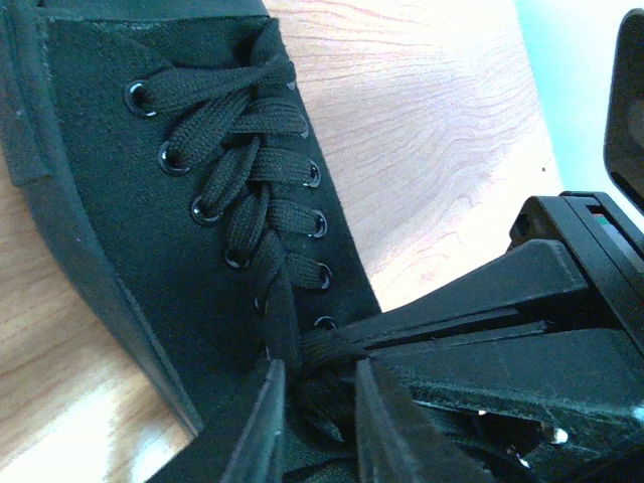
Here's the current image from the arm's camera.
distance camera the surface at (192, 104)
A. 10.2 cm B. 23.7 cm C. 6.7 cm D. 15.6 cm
A. 10.2 cm
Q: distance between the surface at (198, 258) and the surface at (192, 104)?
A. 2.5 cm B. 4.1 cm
B. 4.1 cm
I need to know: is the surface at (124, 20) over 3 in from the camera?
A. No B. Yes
B. Yes
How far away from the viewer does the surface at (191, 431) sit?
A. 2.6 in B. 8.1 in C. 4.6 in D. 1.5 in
C. 4.6 in
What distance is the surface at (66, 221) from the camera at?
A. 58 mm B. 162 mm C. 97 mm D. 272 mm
C. 97 mm
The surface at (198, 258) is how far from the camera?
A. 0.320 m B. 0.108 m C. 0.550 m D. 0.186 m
B. 0.108 m
